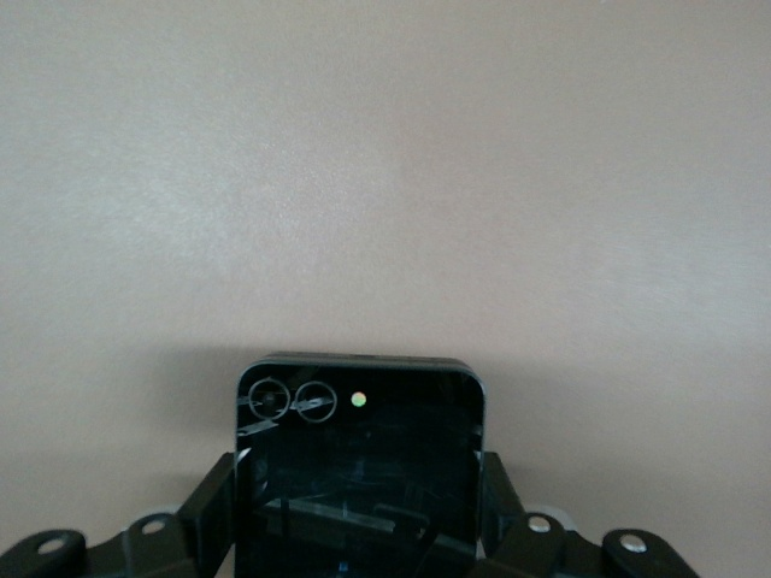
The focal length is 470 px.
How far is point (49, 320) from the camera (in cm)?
16.5
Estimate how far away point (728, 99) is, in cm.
20.1
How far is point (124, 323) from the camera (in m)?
0.169
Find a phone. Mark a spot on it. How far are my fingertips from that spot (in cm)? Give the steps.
Where the fingertips would meet: pixel (359, 470), depth ≈ 16.4 cm
Phone: pixel (359, 448), depth ≈ 13.0 cm
Forward = object depth − fingertip depth = 13.0 − 16.4 = -3.4 cm
Right of the fingertips ≈ 0.2 cm
Down from the fingertips ≈ -1.9 cm
Total distance = √(forward² + right² + down²) = √((-3.4)² + 0.2² + (-1.9)²) = 3.9 cm
